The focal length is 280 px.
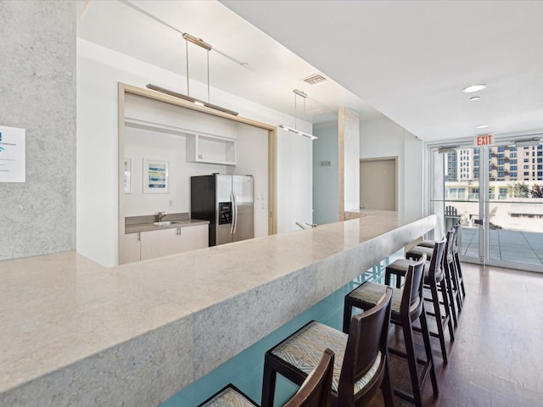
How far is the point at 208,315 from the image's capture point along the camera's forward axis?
751mm

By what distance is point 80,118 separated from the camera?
9.39 ft

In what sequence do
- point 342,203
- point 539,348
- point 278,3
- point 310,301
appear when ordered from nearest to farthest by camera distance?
point 310,301
point 278,3
point 539,348
point 342,203

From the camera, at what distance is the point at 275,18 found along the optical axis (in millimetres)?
1652

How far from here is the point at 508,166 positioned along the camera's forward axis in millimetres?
5000

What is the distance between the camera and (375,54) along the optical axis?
2.10 metres

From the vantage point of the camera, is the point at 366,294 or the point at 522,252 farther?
the point at 522,252

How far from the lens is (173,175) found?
5.39 meters

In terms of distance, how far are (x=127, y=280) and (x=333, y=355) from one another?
0.68 metres

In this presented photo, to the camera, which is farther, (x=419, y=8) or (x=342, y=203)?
(x=342, y=203)

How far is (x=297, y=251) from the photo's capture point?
1463 mm

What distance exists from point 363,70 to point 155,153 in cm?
397

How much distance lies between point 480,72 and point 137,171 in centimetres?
482

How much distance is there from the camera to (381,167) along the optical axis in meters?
6.35

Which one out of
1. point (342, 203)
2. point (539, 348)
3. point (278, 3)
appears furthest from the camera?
point (342, 203)

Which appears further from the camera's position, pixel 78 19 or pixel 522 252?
pixel 522 252

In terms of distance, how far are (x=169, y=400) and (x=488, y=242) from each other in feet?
19.8

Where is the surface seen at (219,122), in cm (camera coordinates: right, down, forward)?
(-103, -160, 559)

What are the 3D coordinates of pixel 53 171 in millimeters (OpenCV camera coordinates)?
(-993, -145, 1289)

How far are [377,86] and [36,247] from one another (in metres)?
2.85

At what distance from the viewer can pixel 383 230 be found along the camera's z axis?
2316mm

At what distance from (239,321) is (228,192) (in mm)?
4474

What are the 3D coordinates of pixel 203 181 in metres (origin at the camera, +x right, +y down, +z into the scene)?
(-1.30, -0.41, 5.36)
